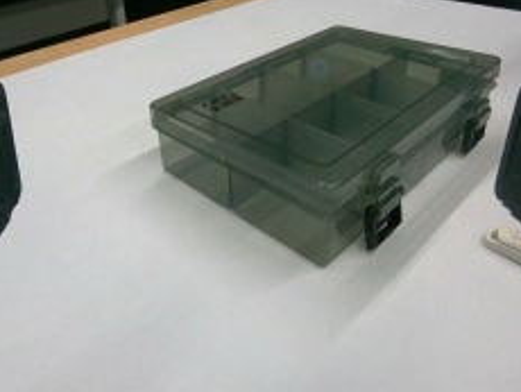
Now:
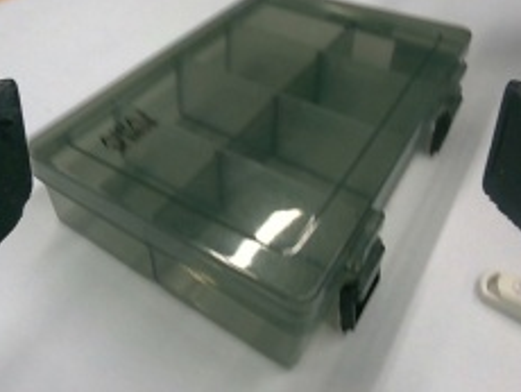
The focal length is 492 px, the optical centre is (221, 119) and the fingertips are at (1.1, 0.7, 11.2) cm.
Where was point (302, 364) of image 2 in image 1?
[333, 266]
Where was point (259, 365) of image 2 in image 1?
[300, 263]
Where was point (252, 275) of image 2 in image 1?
[298, 173]
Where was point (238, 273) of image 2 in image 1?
[289, 173]
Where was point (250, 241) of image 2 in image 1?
[300, 159]
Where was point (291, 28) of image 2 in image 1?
[353, 54]
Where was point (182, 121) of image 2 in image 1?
[261, 100]
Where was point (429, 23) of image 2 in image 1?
[465, 52]
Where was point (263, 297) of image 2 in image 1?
[305, 191]
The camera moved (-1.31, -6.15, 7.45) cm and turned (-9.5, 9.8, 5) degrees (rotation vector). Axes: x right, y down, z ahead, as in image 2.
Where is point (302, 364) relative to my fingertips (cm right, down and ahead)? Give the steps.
Match in image 1: (333, 266)
Lens distortion: small
Without the rotation = (333, 266) rotated by (9.5, -9.8, -5) degrees = (253, 172)
Parallax in y = 172 − 364 = -192 px
Pixels from centre = 172 − 119 = 53 px
Depth = (focal length × move down − pixels from centre × move ahead) ÷ parallax = (492 × (-6.15) − 53 × 7.45) ÷ (-192) = (-3025.8 − 394.85) ÷ (-192) = -3420.65 ÷ (-192) = 17.8 cm
Right of the camera = (x − centre x) × depth ÷ focal length = (302 − 221) × 17.8 ÷ 492 = 2.9 cm
Down from the camera = (y − centre y) × depth ÷ focal length = (364 − 119) × 17.8 ÷ 492 = 8.9 cm
Offset = (right, down, depth) − fingertips = (2.9, 8.9, 17.8) − (1.1, 0.7, 11.2) = (1.8, 8.2, 6.6) cm
Would closing now pinch that exact spot? no
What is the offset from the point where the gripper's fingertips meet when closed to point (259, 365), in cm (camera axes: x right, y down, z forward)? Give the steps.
Match in image 1: (300, 263)
Lens distortion: small
Without the rotation = (300, 263) rotated by (9.5, -9.8, -5) degrees = (222, 173)
Parallax in y = 173 − 365 = -192 px
Pixels from centre = 173 − 119 = 54 px
Depth = (focal length × move down − pixels from centre × move ahead) ÷ parallax = (492 × (-6.15) − 54 × 7.45) ÷ (-192) = (-3025.8 − 402.3) ÷ (-192) = -3428.1 ÷ (-192) = 17.9 cm
Right of the camera = (x − centre x) × depth ÷ focal length = (259 − 221) × 17.9 ÷ 492 = 1.4 cm
Down from the camera = (y − centre y) × depth ÷ focal length = (365 − 119) × 17.9 ÷ 492 = 8.9 cm
Offset = (right, down, depth) − fingertips = (1.4, 8.9, 17.9) − (1.1, 0.7, 11.2) = (0.3, 8.2, 6.7) cm
Would closing now pinch that exact spot? no
